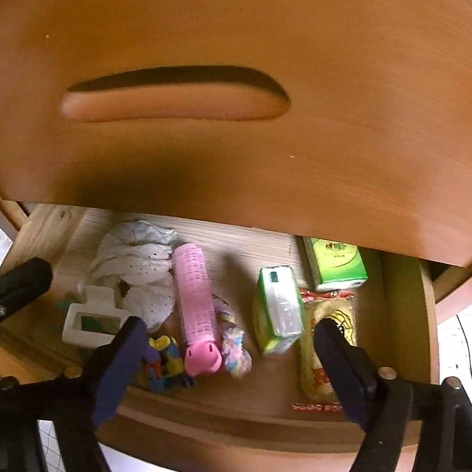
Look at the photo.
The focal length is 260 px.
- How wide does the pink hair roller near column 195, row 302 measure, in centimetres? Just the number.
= 2.6
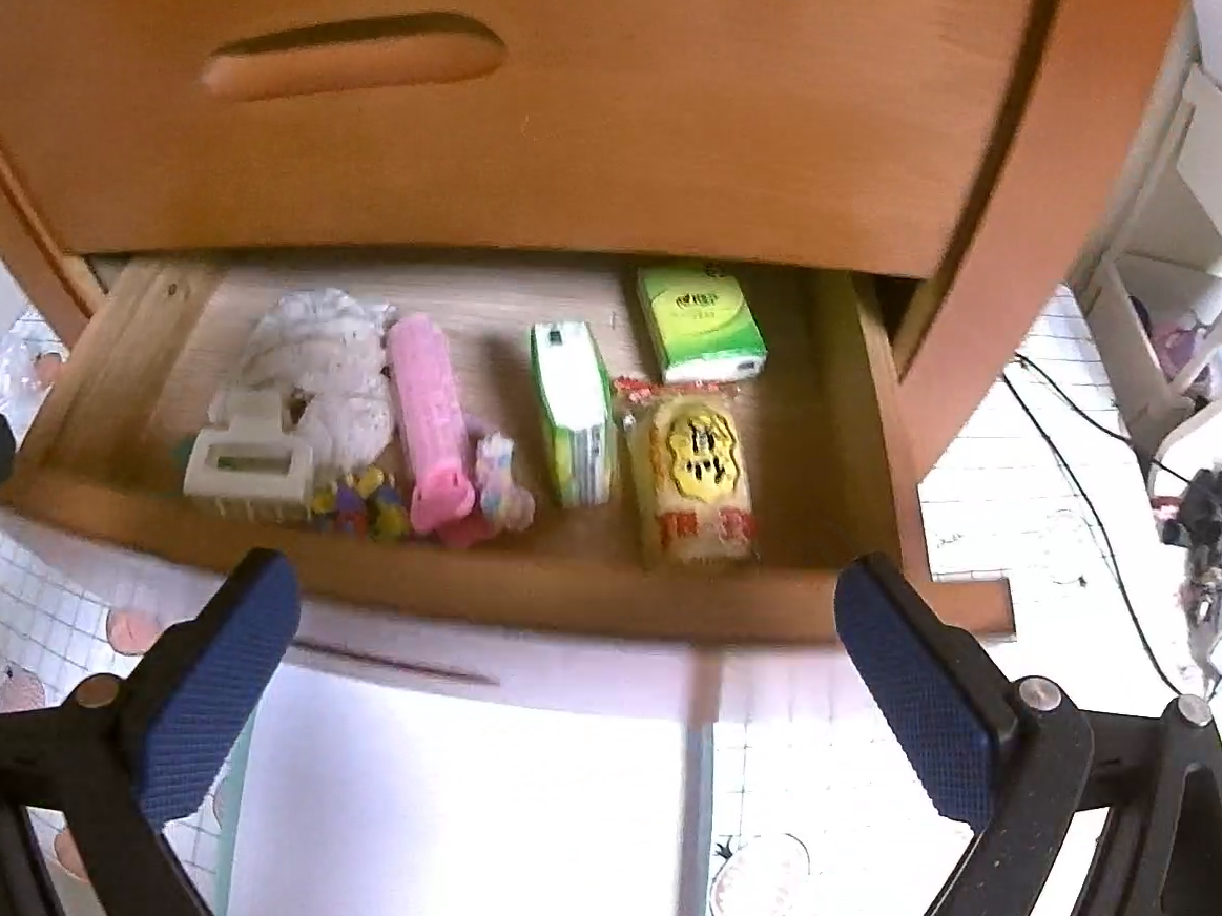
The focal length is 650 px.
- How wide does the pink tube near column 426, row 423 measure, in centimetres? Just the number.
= 2.7
